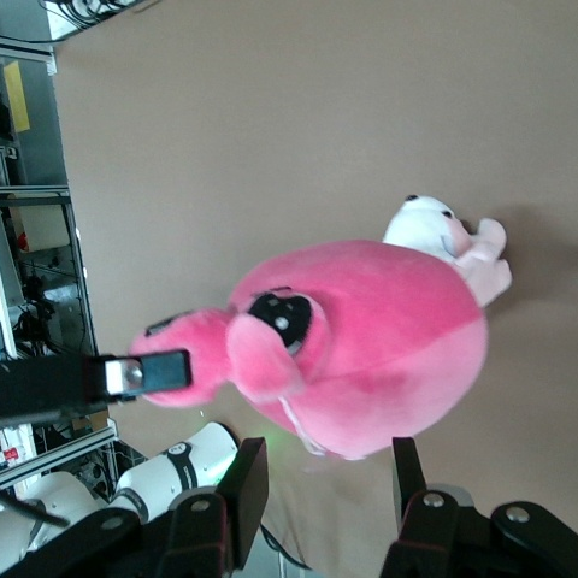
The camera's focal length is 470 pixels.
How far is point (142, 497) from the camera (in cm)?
93.3
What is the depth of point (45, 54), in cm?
130.7
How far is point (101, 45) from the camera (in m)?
1.13
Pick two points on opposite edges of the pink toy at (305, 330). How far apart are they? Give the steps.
Real size ≈ 14.2 cm
Endpoints: (274, 257), (359, 456)
Size in pixels = √((359 − 274)² + (456 − 257)²) = 216 px
